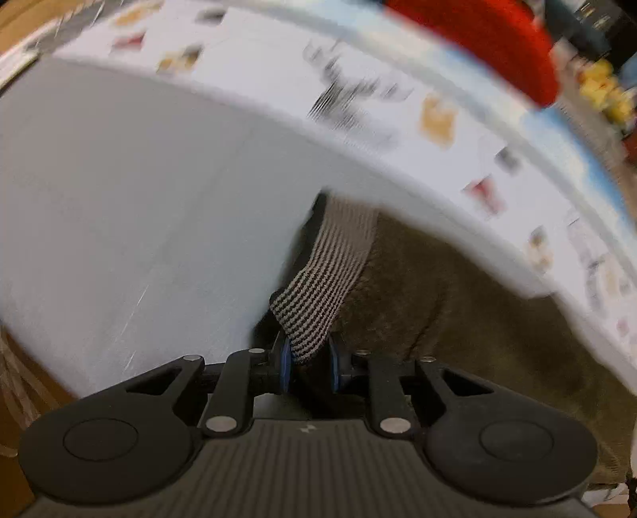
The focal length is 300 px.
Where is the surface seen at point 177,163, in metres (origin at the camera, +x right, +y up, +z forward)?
(-0.128, 0.098, 0.255)

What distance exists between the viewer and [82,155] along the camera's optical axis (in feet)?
0.749

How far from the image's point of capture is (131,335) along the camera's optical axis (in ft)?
0.636

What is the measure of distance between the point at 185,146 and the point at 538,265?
49.7 centimetres

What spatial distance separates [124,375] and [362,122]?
0.372m

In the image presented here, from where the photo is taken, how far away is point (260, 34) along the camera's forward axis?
377mm

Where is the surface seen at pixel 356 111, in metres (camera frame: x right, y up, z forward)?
(0.059, 0.202, 0.350)

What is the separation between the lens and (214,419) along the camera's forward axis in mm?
61

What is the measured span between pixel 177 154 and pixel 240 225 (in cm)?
10.4

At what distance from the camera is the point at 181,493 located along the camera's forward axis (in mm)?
38

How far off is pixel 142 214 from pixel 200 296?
93 millimetres

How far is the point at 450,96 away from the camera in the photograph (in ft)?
1.493

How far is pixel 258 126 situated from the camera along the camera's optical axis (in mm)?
297

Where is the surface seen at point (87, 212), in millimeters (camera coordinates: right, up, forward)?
(-204, 49, 213)

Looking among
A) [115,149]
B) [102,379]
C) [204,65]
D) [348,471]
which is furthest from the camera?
[204,65]

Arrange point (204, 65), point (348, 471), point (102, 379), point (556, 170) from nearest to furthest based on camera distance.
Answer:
point (348, 471) → point (102, 379) → point (204, 65) → point (556, 170)

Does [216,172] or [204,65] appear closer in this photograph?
[216,172]

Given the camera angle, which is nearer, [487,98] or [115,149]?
[115,149]

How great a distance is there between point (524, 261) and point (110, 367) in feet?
1.627

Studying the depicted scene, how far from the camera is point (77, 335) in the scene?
0.178 m

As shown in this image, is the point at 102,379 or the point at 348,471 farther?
the point at 102,379

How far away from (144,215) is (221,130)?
123mm

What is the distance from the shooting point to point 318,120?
324 millimetres
